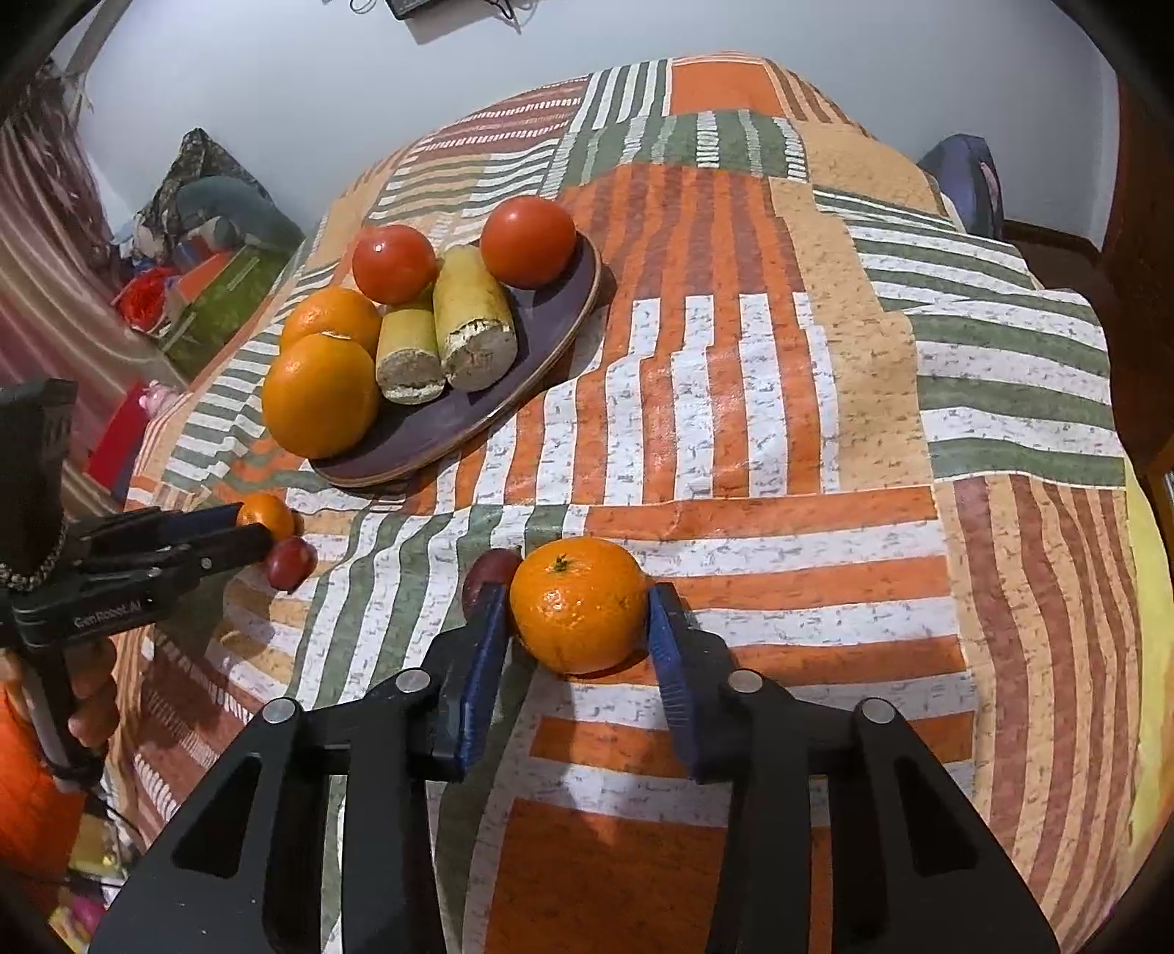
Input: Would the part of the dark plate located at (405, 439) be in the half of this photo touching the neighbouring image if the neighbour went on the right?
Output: No.
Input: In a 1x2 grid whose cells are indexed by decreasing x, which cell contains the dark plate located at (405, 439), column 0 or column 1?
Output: Column 1.
